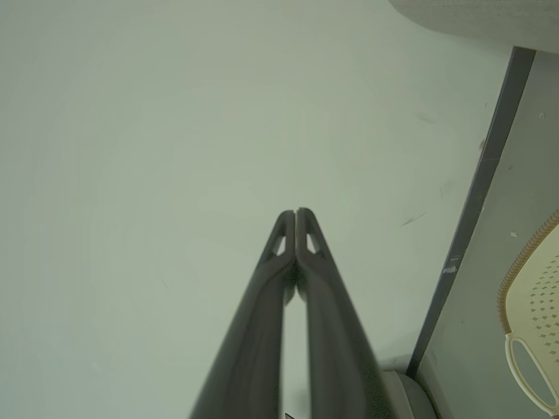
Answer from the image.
**Question:** What's the z-distance of pixel (463, 205) from the camera (cm)? Round it.
**Answer:** 67 cm.

**Question:** What distance separates pixel (166, 366) from the camera (cm)? Round it.
**Answer:** 98 cm.

**Question:** Camera-to-pixel (226, 88) range (cm)? Round it.
**Answer:** 47 cm.

**Question:** Compare the depth of pixel (49, 170) and pixel (154, 377). Which is farther?
**Answer:** Pixel (154, 377).

**Question:** What's the depth to pixel (138, 137) (cm)? Round it.
**Answer:** 51 cm.

**Question:** What's the distance from my viewpoint to pixel (264, 102) (cm)? Round it.
**Answer:** 49 cm.

